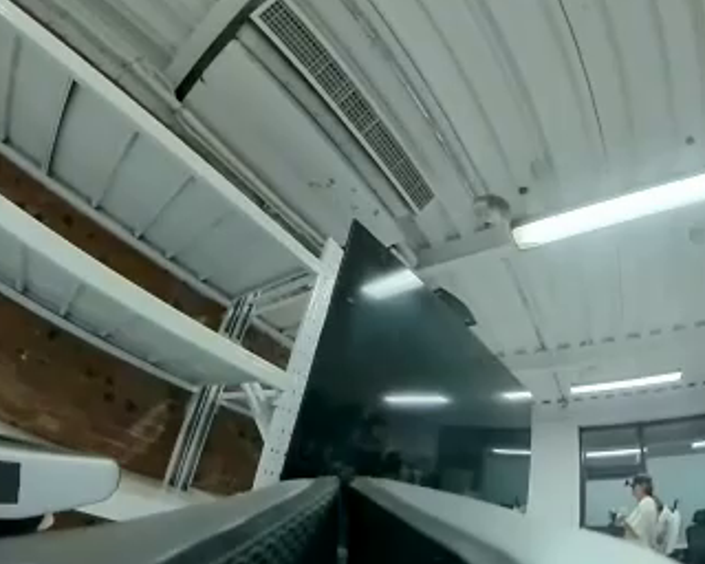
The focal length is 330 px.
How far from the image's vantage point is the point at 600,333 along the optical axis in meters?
2.857

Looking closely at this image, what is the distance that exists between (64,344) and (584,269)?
312.6 centimetres

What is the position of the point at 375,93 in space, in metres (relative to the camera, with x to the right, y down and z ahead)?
(0.121, -0.968, 1.614)

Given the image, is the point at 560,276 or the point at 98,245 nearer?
the point at 98,245

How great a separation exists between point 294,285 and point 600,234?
2.100 meters

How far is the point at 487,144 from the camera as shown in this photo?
1713 millimetres

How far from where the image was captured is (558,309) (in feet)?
8.914

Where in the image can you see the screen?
(399, 373)

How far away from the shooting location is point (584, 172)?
5.524 ft

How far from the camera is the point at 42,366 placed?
0.856 m

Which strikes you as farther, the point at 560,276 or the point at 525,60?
the point at 560,276

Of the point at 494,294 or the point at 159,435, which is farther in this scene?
the point at 494,294

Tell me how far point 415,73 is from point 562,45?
701mm

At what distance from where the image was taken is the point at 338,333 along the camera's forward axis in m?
0.609

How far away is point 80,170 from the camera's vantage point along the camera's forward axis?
0.883 metres

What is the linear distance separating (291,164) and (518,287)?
2021mm

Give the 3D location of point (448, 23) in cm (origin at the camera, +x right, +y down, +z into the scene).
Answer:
(42.6, -115.7, 127.9)

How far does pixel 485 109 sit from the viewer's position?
5.130 ft
